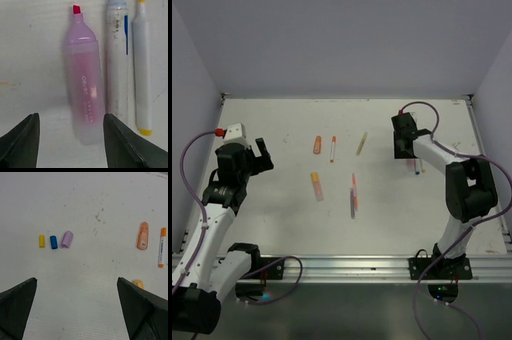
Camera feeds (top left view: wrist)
(1) Need the pink pen at [83, 73]'s length. Answer in millimeters. Roughly is fine. Spell it out.
Solution: one hundred nine millimetres
(2) How much jaw opening does the pink pen at [83, 73] require, in millimeters? Roughly is fine. Spell it out.
Solution: twenty-six millimetres
(3) What depth would a depth sensor at the camera report for the pink pen at [83, 73], in millimeters? Roughly is fine. Spell it out.
Solution: one hundred eighty-eight millimetres
